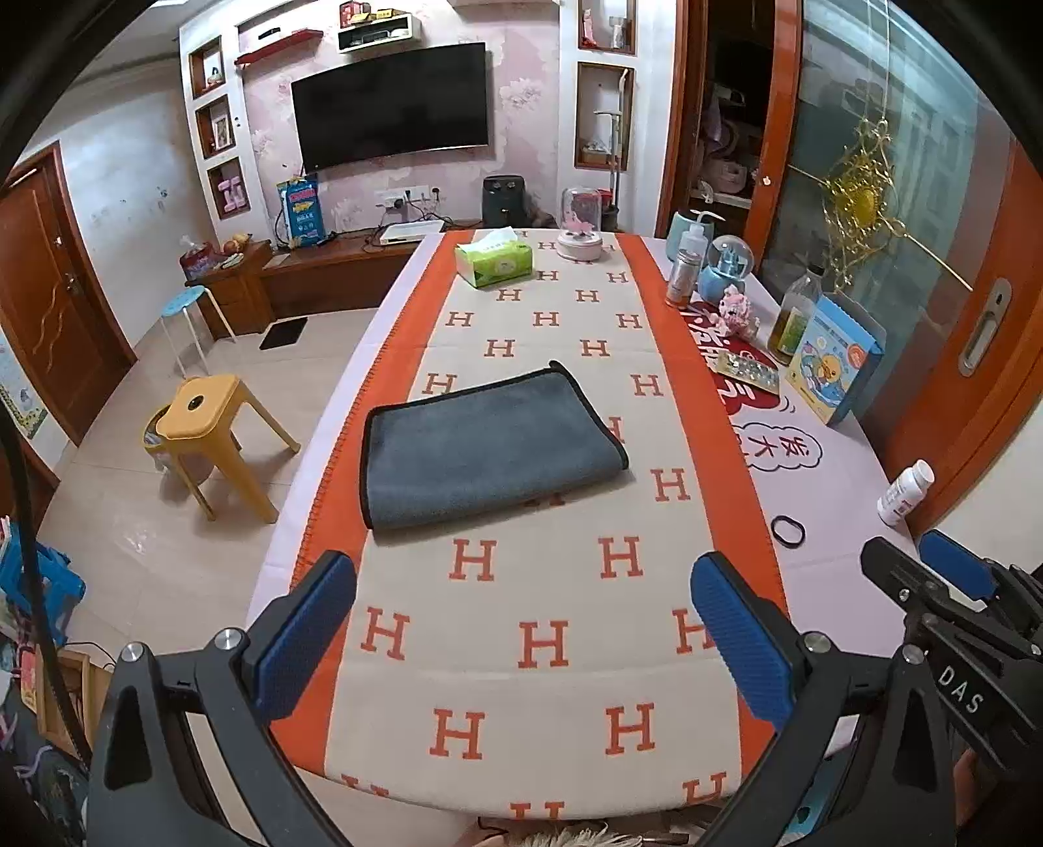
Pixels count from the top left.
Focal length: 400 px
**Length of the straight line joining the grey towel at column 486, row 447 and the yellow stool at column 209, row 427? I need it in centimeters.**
101.4 centimetres

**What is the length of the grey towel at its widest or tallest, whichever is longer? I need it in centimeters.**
29.8 centimetres

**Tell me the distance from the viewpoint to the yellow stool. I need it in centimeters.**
94.6 centimetres

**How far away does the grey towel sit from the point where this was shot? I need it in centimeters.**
47.2 centimetres

